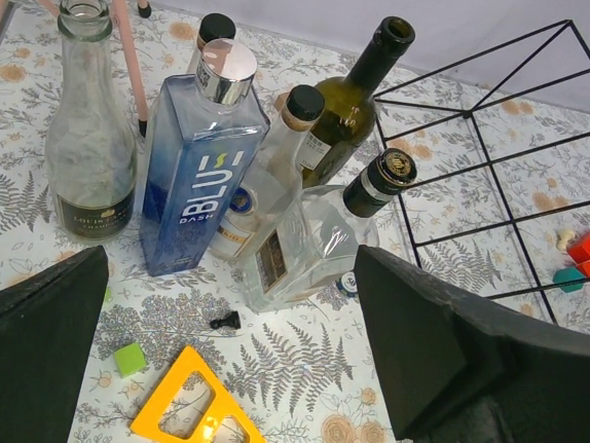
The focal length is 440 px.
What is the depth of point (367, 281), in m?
0.140
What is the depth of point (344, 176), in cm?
63.9
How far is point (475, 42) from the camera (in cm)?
75.5
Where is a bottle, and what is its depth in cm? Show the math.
Location: (340, 132)
Opposite edges: (315, 86), (375, 113)
Apparent size = sqrt((375 - 315)^2 + (113 - 86)^2) = 66 px
Real size: about 6.3 cm
Distance = focal length * real size / apparent size = 440 * 6.3 / 66 = 42.0 cm
